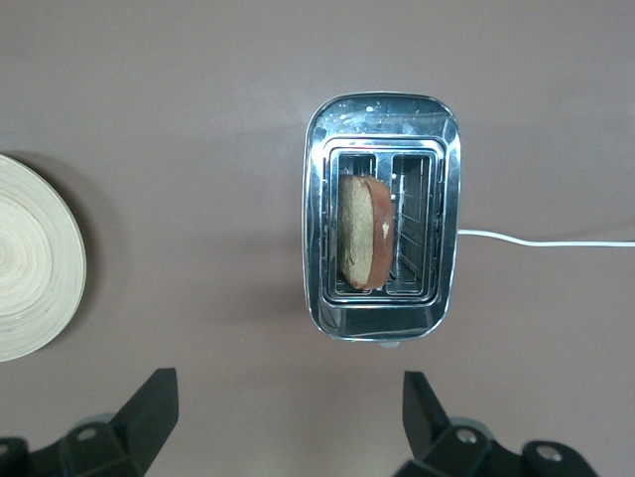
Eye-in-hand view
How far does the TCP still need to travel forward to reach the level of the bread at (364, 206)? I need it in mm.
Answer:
191 millimetres
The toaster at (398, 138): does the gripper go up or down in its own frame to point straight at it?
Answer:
up
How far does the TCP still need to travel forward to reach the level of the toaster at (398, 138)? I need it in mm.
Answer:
213 millimetres
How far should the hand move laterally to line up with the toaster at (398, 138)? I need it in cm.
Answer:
8.6 centimetres right
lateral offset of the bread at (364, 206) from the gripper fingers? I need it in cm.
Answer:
5.3 centimetres right
